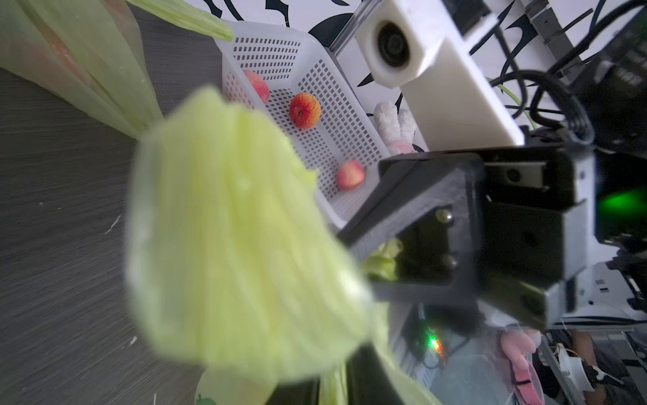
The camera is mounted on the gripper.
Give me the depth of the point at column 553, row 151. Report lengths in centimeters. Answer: 8.5 cm
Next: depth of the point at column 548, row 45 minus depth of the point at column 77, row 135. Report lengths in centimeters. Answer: 24.5 cm
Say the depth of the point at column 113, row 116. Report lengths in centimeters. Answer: 24.1 cm
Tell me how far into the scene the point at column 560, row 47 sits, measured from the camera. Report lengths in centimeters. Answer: 48.8 cm
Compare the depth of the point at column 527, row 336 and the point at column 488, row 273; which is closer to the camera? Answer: the point at column 488, row 273
